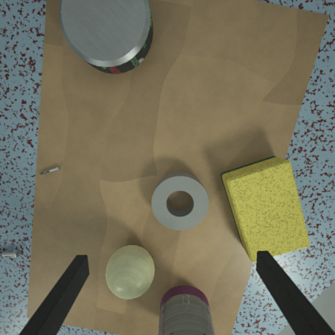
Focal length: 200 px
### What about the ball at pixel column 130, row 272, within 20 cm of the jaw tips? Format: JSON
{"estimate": true}

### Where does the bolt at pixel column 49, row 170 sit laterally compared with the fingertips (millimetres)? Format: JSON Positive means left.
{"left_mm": 146}

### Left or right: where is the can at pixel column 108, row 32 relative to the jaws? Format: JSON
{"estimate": "left"}

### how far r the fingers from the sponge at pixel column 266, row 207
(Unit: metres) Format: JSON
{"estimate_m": 0.138}

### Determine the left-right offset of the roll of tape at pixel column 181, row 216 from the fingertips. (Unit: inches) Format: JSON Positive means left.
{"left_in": -0.5}

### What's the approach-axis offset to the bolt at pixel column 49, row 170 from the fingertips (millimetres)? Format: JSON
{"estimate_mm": 127}

